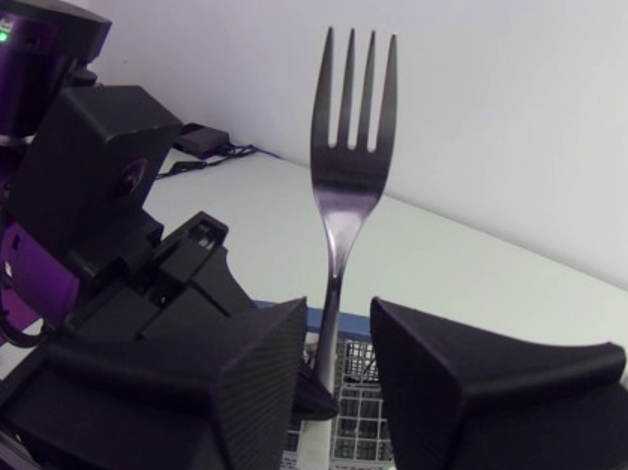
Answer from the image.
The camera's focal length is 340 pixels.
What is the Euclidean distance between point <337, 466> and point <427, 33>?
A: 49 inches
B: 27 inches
B
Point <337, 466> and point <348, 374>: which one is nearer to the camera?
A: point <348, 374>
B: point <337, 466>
B
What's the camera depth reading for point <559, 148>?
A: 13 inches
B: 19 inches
B
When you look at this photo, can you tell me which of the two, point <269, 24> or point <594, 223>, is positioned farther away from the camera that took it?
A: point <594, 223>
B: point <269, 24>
B
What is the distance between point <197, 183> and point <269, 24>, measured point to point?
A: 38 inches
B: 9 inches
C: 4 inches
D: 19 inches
D
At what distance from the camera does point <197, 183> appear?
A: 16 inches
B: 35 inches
B
